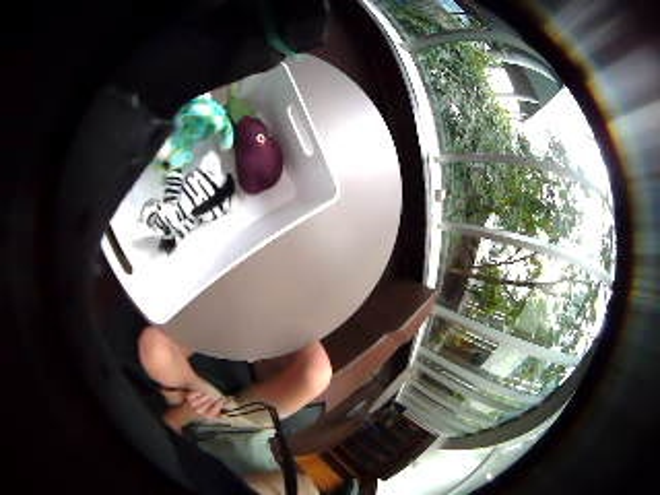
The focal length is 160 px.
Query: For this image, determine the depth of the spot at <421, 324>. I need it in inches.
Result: ~47.6 in.
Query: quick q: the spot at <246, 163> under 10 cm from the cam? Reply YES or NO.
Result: NO.
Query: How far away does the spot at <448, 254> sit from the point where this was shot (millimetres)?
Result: ~1536 mm.
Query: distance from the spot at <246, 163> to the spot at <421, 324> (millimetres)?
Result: ~1661 mm.
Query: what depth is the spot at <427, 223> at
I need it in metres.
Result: ~1.206 m.
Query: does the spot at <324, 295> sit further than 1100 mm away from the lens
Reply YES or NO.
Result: NO.
